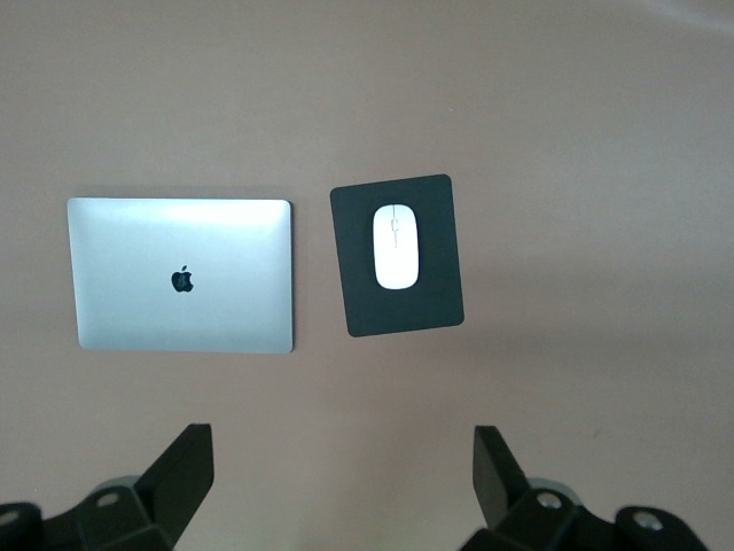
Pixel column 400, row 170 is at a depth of 0.592 metres.
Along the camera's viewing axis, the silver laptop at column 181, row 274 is 0.608 metres out.
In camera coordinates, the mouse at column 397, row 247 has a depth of 0.588 metres.
